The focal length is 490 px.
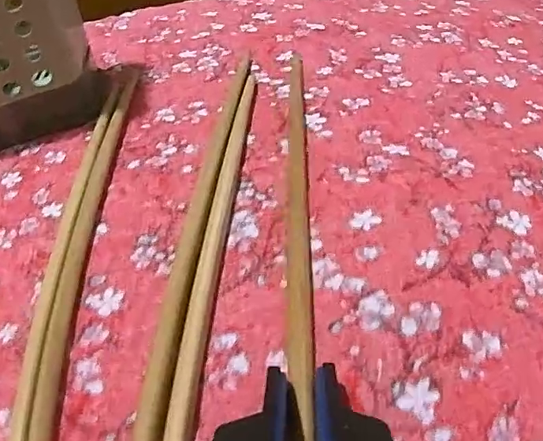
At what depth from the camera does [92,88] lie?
0.24 m

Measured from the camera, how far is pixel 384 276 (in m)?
0.15

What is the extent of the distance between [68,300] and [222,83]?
5.51 inches

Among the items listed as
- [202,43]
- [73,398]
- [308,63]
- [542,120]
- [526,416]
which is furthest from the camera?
[202,43]

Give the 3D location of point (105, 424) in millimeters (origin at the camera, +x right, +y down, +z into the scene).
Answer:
(-48, 57, 124)

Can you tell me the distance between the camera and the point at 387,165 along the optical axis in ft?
0.61

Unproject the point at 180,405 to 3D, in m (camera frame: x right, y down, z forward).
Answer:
(-0.025, 0.050, 0.123)

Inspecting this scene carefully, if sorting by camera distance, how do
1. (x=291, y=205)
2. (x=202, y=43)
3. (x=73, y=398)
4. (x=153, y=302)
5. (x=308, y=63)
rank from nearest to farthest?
1. (x=73, y=398)
2. (x=153, y=302)
3. (x=291, y=205)
4. (x=308, y=63)
5. (x=202, y=43)

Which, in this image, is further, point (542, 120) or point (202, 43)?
point (202, 43)

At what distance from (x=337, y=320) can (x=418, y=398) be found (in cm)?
3.4

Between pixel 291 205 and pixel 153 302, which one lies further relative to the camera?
pixel 291 205

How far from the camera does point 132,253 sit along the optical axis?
0.17 metres

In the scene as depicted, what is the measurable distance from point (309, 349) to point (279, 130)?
10.7 cm

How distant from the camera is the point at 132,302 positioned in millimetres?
153

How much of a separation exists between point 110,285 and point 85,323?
0.02m

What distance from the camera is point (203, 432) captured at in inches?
4.73

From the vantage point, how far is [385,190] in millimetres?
177

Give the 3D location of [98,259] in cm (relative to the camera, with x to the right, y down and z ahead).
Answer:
(-6.3, 1.3, 16.8)

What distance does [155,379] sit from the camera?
0.13 metres

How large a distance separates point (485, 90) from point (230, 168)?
5.33 inches

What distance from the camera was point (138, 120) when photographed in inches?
9.00

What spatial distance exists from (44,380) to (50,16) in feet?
0.52

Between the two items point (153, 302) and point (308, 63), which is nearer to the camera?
point (153, 302)
